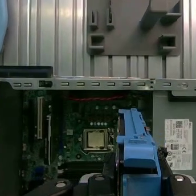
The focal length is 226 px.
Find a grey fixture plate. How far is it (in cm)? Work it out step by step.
Location: (133, 9)
Opposite edges: (86, 5), (182, 5)
Apparent span = 182 - 86 = 96 px
Actual span ~ 20.3 cm
Depth = focal length * actual span / apparent span = 226 * 20.3 / 96 = 47.8 cm
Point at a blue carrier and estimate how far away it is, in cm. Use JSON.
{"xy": [135, 134], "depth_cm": 17.3}
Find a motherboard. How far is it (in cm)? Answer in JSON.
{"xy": [90, 134], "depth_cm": 47.3}
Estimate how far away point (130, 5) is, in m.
0.492
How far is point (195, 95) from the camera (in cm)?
33.1
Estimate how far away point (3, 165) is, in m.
0.360
